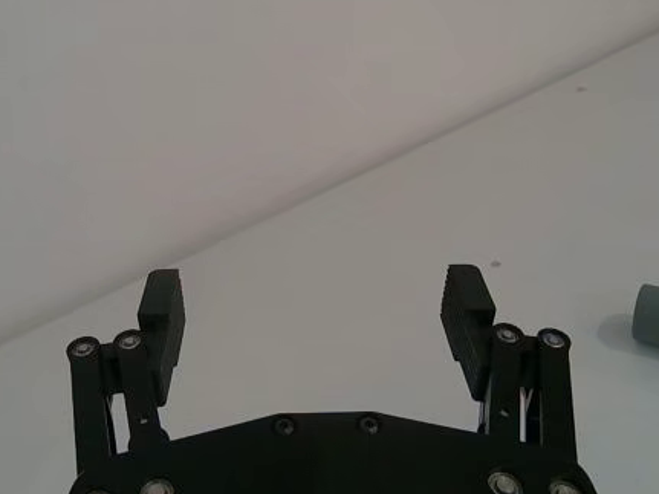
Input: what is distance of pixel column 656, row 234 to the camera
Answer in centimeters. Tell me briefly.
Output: The camera sees pixel column 656, row 234 at a depth of 37.0cm.
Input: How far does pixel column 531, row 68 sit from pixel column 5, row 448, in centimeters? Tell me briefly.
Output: Taking depth into account, pixel column 5, row 448 and pixel column 531, row 68 are 52.2cm apart.
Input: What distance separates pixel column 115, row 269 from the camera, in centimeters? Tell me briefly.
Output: The distance between the lens and pixel column 115, row 269 is 40.7cm.
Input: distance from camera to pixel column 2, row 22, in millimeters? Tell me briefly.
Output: Pixel column 2, row 22 has a depth from the camera of 304mm.
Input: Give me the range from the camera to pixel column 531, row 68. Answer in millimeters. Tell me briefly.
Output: In this image, the depth of pixel column 531, row 68 is roughly 570mm.
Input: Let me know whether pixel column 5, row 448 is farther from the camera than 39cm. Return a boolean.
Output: false
